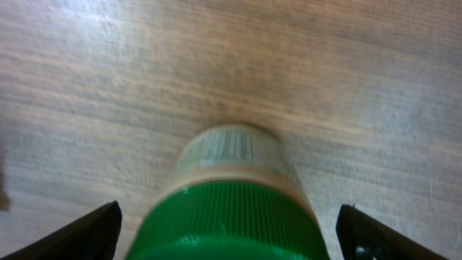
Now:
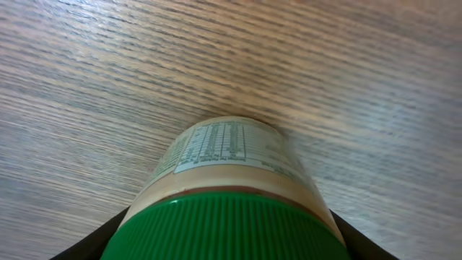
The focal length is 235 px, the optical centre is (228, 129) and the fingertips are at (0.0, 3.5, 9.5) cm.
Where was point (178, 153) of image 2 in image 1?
[200, 152]
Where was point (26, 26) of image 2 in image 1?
[75, 61]
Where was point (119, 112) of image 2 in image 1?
[149, 124]
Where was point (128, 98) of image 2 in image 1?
[155, 113]
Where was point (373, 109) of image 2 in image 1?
[364, 110]
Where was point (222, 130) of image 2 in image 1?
[234, 137]
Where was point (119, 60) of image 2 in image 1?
[147, 82]
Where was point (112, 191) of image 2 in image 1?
[145, 190]
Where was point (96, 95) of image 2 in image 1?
[130, 112]
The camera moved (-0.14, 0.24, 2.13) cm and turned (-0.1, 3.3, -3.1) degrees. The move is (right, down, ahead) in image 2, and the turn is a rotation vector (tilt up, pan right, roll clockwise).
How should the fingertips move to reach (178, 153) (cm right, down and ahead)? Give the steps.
Same point in image 1: (200, 152)
Lens distortion: small
Corrected for the turn = (200, 152) rotated by (0.1, -3.3, 3.1) degrees = (185, 150)
Parallax in x = 185 - 178 = 7 px, too small to triangulate
Depth ≈ 8.4 cm
Right of the camera = (x - centre x) · depth / focal length = (178 - 228) · 8.4 / 235 = -1.8 cm
Down from the camera = (y - centre y) · depth / focal length = (153 - 129) · 8.4 / 235 = 0.9 cm
From the fingertips = (right, down, depth) - fingertips = (-1.8, 0.9, 8.4) - (0.0, 3.5, 9.5) = (-1.8, -2.6, -1.1) cm
Between the fingers? no
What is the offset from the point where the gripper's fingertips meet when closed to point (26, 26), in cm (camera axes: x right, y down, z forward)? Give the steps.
Same point in image 1: (75, 61)
Lens distortion: small
Corrected for the turn = (75, 61) rotated by (0.1, -3.3, 3.1) degrees = (59, 49)
Parallax in x = 59 - 26 = 33 px
Pixels from centre = 59 - 228 = -169 px
Depth = (focal length · move right - pixels from centre · move ahead) / parallax = (235 · (-0.14) - (-169) · 2.13) / 33 = (-32.9 - (-359.97)) / 33 = 327.07 / 33 = 9.9 cm
Right of the camera = (x - centre x) · depth / focal length = (26 - 228) · 9.9 / 235 = -8.5 cm
Down from the camera = (y - centre y) · depth / focal length = (26 - 129) · 9.9 / 235 = -4.3 cm
From the fingertips = (right, down, depth) - fingertips = (-8.5, -4.3, 9.9) - (0.0, 3.5, 9.5) = (-8.5, -7.8, 0.4) cm
Between the fingers? no
